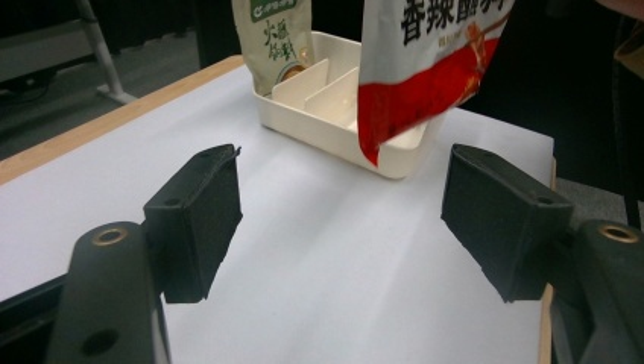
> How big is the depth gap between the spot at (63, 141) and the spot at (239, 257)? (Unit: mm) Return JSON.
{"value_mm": 131}
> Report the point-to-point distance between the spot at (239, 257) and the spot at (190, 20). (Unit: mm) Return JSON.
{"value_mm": 2557}
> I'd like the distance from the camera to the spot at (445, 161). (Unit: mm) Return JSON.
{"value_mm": 412}
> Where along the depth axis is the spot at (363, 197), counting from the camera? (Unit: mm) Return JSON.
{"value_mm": 357}
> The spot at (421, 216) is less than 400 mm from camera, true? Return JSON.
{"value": true}
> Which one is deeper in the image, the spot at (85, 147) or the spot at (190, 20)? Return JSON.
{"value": "spot at (190, 20)"}
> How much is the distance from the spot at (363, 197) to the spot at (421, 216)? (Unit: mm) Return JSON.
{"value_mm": 63}
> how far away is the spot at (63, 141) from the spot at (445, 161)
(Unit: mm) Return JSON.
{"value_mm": 492}
